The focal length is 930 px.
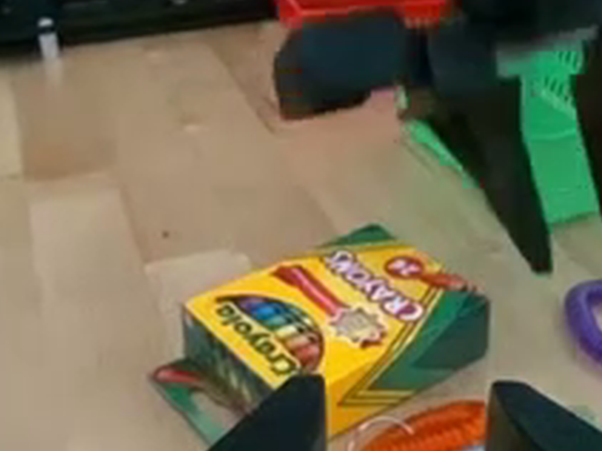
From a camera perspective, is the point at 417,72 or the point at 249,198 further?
the point at 249,198

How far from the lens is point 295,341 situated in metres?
0.341

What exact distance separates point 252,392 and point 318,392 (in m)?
0.234

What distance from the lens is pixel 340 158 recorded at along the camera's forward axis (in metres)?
0.531

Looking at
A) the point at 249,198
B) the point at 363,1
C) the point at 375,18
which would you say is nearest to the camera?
the point at 375,18

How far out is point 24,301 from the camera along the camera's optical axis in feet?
1.377

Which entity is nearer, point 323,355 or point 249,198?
point 323,355

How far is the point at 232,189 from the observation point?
501 mm

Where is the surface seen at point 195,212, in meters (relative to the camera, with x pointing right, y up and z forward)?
(-0.055, 0.006, 0.482)

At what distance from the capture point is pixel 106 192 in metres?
0.502

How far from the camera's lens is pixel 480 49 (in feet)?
1.050

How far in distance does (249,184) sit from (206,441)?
19.9 centimetres

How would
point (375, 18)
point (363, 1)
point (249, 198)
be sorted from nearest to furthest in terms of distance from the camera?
point (375, 18) → point (249, 198) → point (363, 1)

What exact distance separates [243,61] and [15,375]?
1.126 ft

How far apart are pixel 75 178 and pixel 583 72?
0.976 feet

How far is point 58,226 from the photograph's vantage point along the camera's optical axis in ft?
1.554

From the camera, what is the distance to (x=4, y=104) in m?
0.604

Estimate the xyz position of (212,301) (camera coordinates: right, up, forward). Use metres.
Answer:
(-0.035, -0.030, 0.363)

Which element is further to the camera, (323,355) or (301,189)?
(301,189)

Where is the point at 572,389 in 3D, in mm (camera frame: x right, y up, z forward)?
(105, -64, 355)

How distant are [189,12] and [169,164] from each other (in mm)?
224

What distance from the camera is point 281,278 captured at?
374 mm

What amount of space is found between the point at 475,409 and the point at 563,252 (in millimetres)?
128
